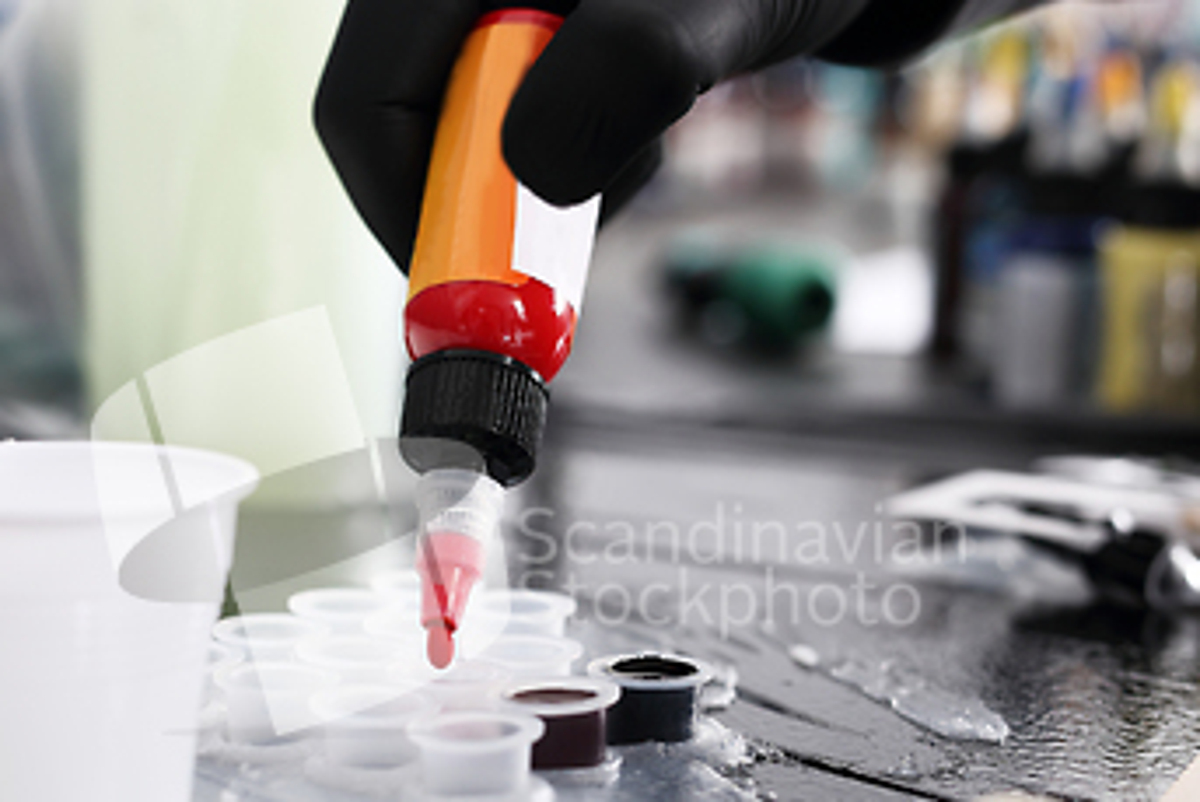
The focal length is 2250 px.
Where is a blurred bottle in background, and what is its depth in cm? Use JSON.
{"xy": [1163, 264], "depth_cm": 71.1}
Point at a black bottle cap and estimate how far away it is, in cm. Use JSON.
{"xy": [474, 415], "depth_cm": 35.5}
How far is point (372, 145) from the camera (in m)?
0.411
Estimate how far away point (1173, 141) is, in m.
0.775
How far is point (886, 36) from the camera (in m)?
0.505
